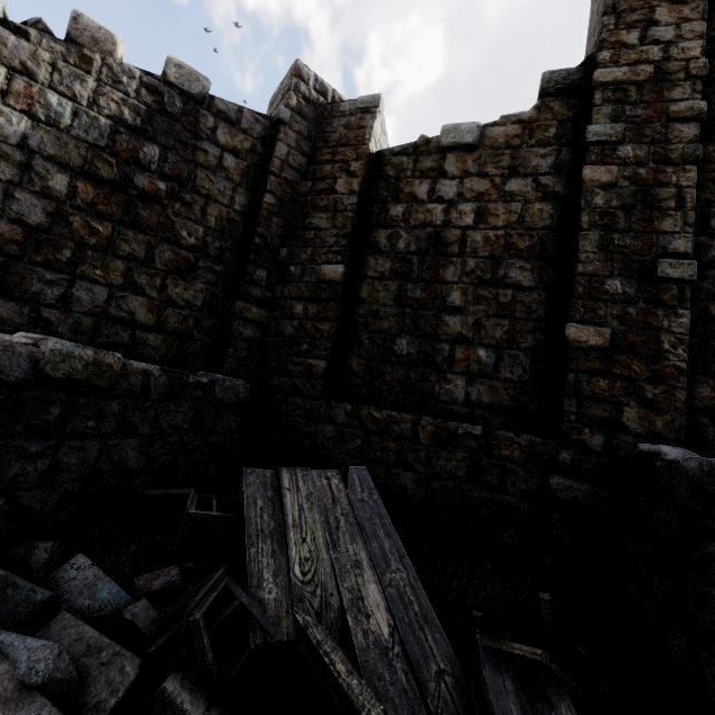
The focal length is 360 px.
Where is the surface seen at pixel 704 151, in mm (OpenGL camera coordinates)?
(4858, 2889, -5066)

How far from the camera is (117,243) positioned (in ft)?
17.5

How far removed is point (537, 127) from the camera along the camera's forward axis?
19.3 feet

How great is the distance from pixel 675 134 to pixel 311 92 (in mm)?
5898

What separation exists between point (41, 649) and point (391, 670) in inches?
82.5

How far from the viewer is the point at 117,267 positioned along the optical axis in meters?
5.35

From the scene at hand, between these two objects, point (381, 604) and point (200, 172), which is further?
point (200, 172)

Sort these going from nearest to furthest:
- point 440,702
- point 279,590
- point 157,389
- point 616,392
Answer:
1. point 440,702
2. point 279,590
3. point 157,389
4. point 616,392

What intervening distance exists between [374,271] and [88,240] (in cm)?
429

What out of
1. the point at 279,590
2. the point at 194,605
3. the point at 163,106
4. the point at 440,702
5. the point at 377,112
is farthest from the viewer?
the point at 377,112

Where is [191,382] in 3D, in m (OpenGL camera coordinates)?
(-2.13, -0.32, -4.63)

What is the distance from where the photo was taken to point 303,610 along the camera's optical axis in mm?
2746

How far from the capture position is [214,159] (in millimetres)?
6121

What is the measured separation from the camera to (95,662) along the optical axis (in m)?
2.11

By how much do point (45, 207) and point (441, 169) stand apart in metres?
5.97

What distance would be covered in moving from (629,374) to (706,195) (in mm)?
2815

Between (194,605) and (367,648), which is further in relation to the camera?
(367,648)

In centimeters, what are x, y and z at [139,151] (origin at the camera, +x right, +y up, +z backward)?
(-333, 314, -548)

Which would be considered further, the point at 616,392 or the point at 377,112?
the point at 377,112

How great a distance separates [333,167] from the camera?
6606mm

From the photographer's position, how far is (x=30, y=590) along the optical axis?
7.56 feet

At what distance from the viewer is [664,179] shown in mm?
4825

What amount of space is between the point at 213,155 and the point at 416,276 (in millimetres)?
3997
